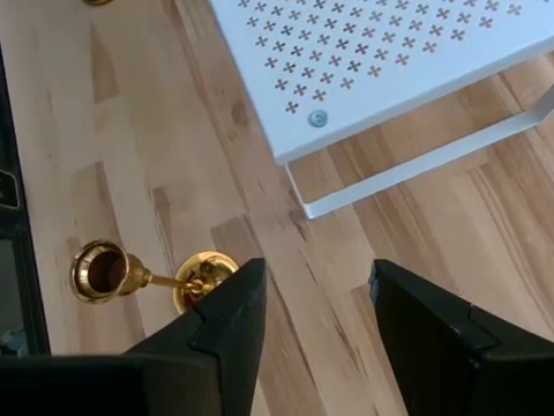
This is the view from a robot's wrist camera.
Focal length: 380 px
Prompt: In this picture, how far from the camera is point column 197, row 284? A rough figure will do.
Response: 333 millimetres

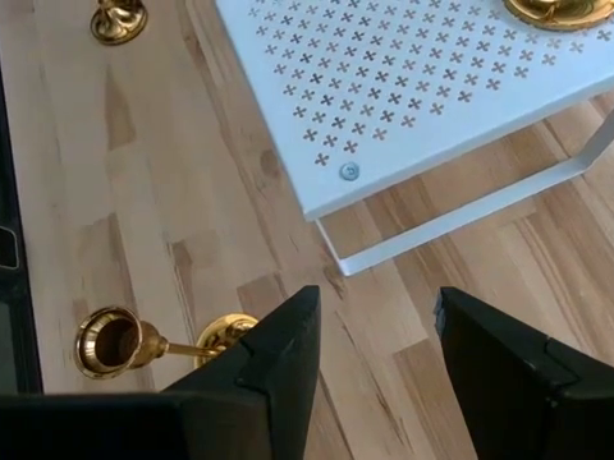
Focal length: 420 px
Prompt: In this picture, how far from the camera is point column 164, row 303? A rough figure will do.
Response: 377 millimetres

